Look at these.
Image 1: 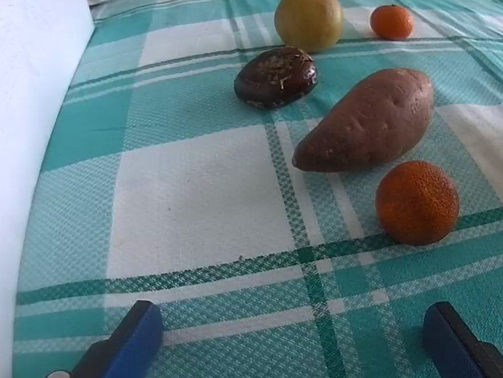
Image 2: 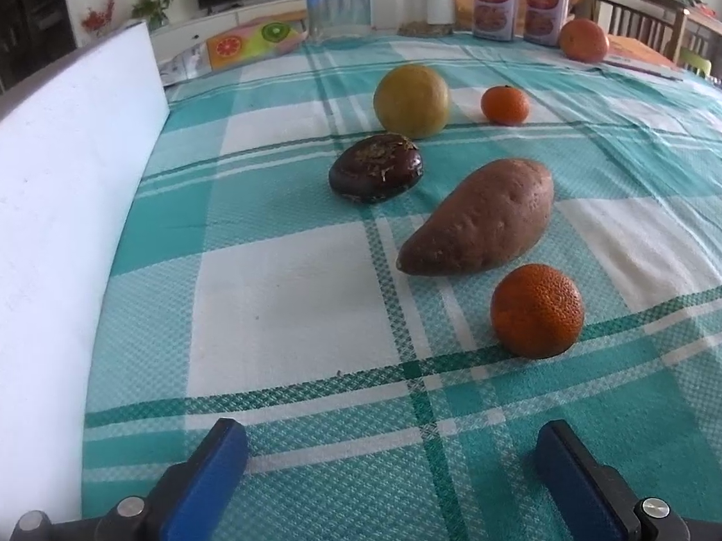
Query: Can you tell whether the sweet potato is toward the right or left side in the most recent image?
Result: Right
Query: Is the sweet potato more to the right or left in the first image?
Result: Right
